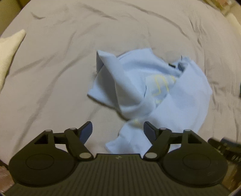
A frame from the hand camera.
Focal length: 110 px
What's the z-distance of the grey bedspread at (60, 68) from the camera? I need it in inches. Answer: Estimated at 12.4 inches.
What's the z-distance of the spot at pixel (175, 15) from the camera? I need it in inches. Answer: Estimated at 18.5 inches.
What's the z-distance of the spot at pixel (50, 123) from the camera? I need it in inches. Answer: Estimated at 10.6 inches.
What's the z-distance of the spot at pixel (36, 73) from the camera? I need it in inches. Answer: Estimated at 11.7 inches.
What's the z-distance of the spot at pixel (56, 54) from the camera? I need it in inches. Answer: Estimated at 12.7 inches.
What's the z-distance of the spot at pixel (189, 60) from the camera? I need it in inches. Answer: Estimated at 14.7 inches.
